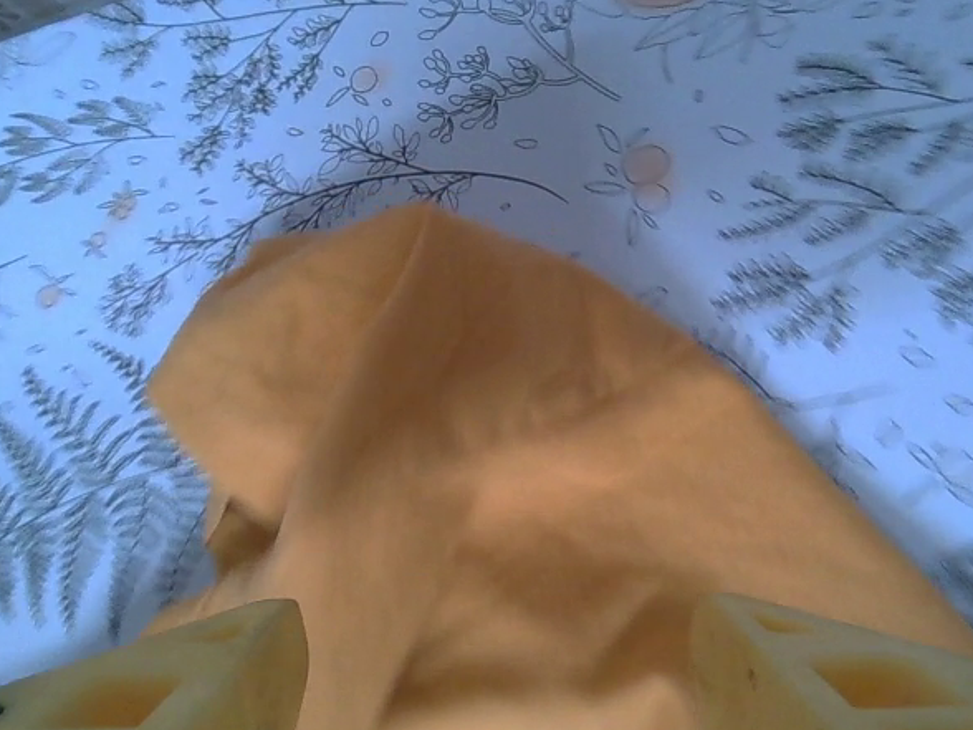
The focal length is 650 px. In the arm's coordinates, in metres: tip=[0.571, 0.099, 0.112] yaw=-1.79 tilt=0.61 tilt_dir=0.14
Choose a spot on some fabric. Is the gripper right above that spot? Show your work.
Fabric: pixel (505, 475)
Spot straight below the gripper: (560, 558)
Error right in the picture ≈ -0.012 m
Error up in the picture ≈ 0.020 m
Picture right, in the arm's axes = (cos(yaw), sin(yaw)) = (cos(-1.79), sin(-1.79)) = (-0.217, -0.976)
Picture up, in the arm's axes = (-sin(yaw), cos(yaw)) = (0.976, -0.217)
Move = error right · picture right + error up · picture up = -0.012 · (-0.217, -0.976) + 0.020 · (0.976, -0.217) = (0.022, 0.007) m
Goal = tip + move = (0.571, 0.099) + (0.022, 0.007) = (0.593, 0.106) m
Distance to move = √(0.022² + 0.007²) = 0.023 m
Lined up (within 0.02 m)? 0.023 ≥ 0.02, so no
